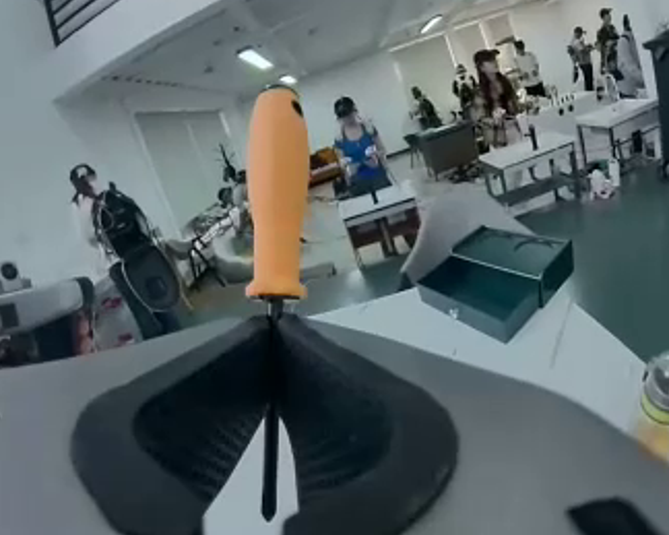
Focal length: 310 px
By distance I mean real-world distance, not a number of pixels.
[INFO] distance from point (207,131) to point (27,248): 4.03 meters.
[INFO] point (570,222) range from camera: 2.15 meters.
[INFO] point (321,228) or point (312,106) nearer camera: Point (321,228).
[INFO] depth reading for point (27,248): 1.74 meters.
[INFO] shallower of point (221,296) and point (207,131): Point (221,296).
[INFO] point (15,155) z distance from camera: 1.57 meters.
